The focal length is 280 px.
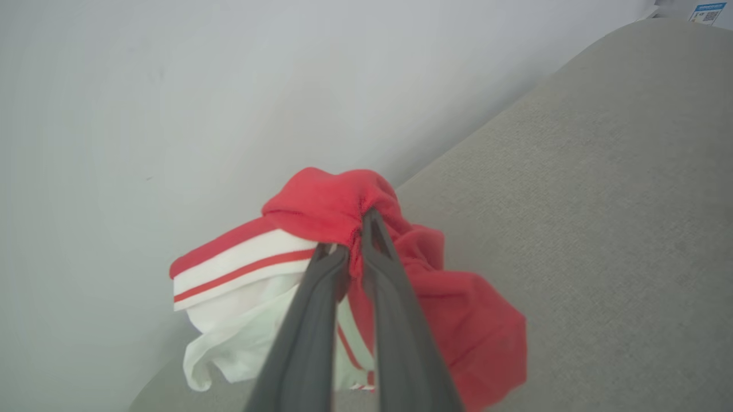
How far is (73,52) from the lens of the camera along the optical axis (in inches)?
10.46

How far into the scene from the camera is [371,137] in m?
0.507

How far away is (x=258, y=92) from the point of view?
373 millimetres

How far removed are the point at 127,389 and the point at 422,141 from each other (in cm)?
67.6

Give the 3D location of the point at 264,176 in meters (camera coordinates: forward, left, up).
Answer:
(0.461, 0.166, 0.034)

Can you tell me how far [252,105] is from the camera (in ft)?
1.247

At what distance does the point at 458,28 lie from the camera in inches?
17.37

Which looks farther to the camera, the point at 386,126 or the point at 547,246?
the point at 386,126

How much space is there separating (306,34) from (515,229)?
35.4cm

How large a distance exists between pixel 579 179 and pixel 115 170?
591 mm

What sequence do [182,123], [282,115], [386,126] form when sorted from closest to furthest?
[182,123]
[282,115]
[386,126]

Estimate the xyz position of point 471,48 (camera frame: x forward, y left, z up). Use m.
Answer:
(0.477, -0.181, 0.256)

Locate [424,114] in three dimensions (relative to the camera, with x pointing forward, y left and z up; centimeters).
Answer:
(52.7, -11.0, 15.7)

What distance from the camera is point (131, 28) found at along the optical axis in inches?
10.85

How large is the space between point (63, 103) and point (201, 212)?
0.715 feet

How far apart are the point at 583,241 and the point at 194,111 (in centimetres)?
48.2

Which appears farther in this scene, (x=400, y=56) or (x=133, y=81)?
(x=400, y=56)

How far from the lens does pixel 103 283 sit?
1.493 ft

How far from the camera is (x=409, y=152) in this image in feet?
1.888

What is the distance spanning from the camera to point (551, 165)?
0.366 metres

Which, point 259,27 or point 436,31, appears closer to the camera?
point 259,27

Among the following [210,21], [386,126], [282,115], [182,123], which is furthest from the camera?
[386,126]
